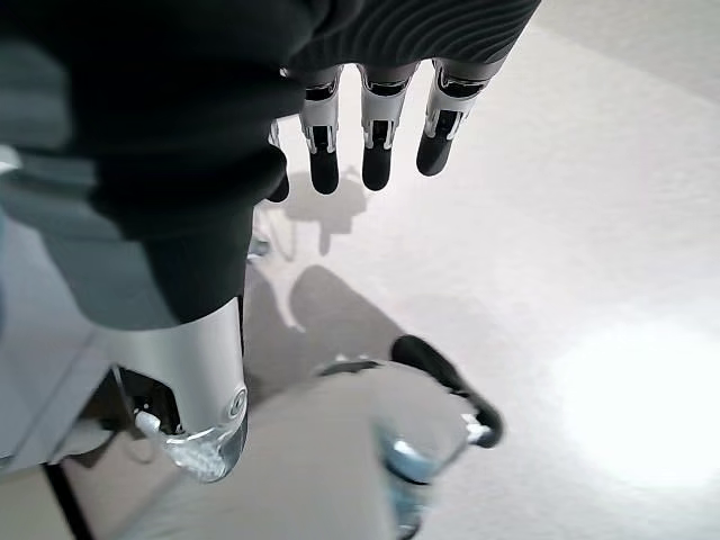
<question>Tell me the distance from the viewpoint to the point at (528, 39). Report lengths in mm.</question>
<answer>625mm</answer>
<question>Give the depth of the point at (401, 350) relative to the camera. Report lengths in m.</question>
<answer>0.579m</answer>
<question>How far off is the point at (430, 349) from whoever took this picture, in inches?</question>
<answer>22.5in</answer>
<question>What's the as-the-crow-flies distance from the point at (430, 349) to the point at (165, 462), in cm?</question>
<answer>70.3cm</answer>
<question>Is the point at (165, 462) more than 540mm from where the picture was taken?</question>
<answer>yes</answer>
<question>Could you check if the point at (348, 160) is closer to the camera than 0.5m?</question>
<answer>no</answer>
